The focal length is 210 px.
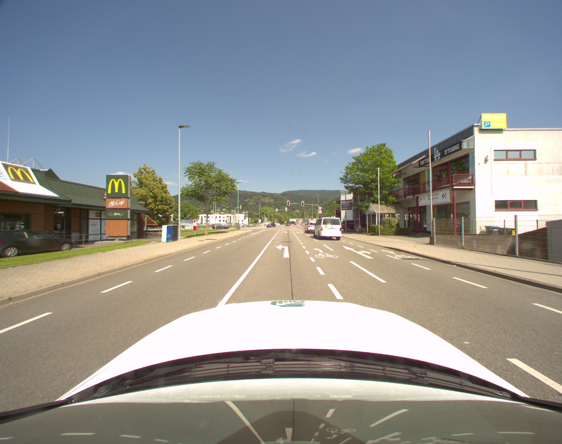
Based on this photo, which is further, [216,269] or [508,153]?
[508,153]

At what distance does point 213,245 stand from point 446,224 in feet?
46.9

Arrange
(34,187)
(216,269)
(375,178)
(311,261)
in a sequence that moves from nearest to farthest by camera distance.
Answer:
(216,269), (311,261), (34,187), (375,178)

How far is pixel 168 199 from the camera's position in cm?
4084

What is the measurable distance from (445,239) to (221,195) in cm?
2141

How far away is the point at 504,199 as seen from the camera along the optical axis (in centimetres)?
1660

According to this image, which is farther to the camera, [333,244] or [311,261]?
[333,244]

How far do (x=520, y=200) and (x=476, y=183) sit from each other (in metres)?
3.69

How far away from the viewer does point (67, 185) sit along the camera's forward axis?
17631 millimetres

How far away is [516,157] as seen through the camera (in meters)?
16.7

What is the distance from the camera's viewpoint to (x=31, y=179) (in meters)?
13.4

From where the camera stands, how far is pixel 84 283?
567 centimetres

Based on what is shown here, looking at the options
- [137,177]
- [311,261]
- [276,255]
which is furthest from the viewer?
[137,177]

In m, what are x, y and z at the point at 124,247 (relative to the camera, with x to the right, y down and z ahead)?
(-8.70, 1.43, 11.41)

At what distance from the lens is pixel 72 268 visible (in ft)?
22.4

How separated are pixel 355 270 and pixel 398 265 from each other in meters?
2.01

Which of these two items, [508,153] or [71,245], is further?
[508,153]

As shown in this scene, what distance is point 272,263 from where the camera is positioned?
7562 mm

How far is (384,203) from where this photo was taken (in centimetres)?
2450

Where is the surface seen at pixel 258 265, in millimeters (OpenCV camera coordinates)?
(-932, 1562, 7519)

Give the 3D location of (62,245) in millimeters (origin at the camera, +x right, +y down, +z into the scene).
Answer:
(-14221, 1588, 13475)

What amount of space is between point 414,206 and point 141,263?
26.9 meters

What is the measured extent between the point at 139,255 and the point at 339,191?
127ft
